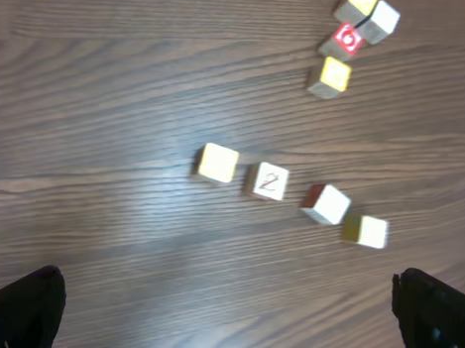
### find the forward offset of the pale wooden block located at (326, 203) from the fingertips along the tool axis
20.0 cm more.

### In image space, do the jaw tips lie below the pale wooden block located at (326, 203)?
Yes.

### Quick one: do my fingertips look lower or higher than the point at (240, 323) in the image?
The fingertips are higher in the image.

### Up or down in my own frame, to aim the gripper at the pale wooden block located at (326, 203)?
Shift down.

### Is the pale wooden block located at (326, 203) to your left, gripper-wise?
no

